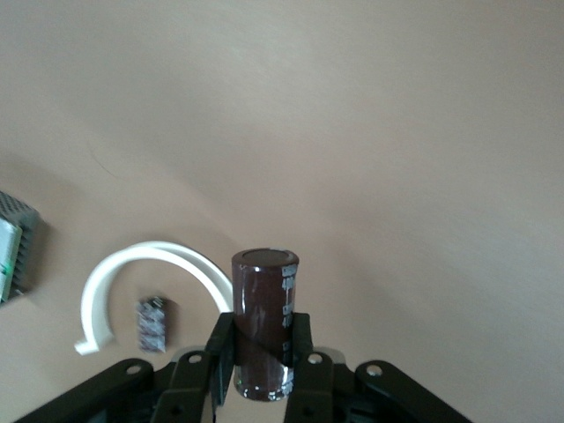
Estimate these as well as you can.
- If you measured from the camera, would the dark brown capacitor at pixel x=263, y=308 or the grey box at pixel x=13, y=248 be closer?
- the dark brown capacitor
- Which one is closer to the lens, point x=512, y=331 or point x=214, y=316, in this image?
- point x=512, y=331
